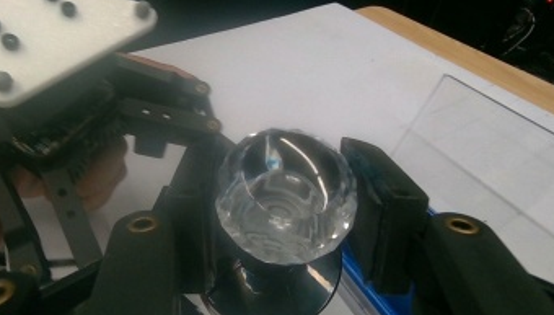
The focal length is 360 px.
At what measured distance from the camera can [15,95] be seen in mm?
106

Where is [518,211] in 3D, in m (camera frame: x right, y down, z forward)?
(0.184, 0.041, 0.282)

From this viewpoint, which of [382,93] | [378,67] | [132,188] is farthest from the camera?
[378,67]

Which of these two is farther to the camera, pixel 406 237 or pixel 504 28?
pixel 504 28

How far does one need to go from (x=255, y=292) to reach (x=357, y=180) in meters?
0.041

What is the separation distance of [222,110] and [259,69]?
0.295ft

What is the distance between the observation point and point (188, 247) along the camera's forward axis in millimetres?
76

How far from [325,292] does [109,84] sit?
0.134m

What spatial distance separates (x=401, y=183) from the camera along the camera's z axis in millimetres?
82

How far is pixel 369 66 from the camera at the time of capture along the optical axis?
43.5 cm

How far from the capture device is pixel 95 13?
0.119 meters

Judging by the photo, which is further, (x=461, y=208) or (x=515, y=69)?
(x=515, y=69)

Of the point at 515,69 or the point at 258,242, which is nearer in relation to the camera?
the point at 258,242

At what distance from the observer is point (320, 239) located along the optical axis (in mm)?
81

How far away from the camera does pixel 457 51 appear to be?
0.508m

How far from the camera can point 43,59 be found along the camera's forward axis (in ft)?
0.363

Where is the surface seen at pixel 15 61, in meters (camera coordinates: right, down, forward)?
(-0.084, -0.031, 0.107)

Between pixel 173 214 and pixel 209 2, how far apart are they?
44.87 inches

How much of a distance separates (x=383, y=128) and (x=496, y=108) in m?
0.128

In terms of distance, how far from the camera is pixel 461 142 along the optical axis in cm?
25.2

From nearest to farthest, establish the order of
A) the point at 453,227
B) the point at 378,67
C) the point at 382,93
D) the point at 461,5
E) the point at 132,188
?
1. the point at 453,227
2. the point at 132,188
3. the point at 382,93
4. the point at 378,67
5. the point at 461,5

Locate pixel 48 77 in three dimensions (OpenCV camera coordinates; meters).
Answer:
(-0.075, -0.026, 0.111)
